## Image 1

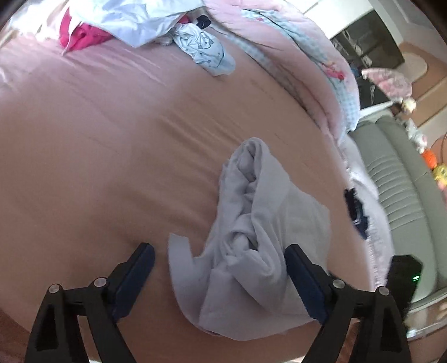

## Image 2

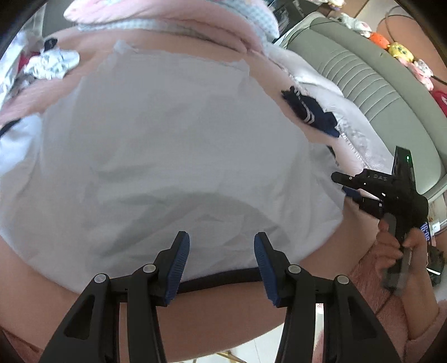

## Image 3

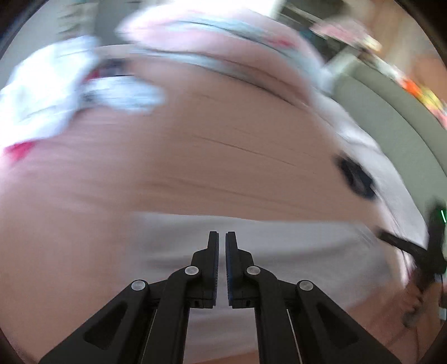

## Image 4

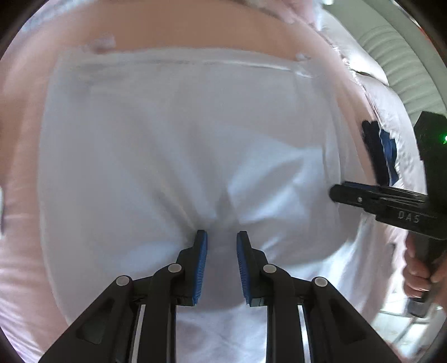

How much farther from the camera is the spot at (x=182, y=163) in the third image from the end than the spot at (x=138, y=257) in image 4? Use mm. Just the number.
59
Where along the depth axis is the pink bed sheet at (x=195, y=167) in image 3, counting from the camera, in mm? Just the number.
242
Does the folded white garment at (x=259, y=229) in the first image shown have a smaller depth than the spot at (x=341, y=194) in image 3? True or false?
True.
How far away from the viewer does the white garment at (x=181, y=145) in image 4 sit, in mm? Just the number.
132
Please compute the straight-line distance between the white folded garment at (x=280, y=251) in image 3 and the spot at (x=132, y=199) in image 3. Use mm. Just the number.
192
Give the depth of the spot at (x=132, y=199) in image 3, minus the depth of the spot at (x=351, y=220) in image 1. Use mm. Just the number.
-258
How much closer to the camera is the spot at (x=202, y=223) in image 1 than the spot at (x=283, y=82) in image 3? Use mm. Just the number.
446
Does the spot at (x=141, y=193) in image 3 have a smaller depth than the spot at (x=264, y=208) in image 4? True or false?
False.
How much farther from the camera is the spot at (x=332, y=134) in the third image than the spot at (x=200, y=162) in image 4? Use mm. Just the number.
480
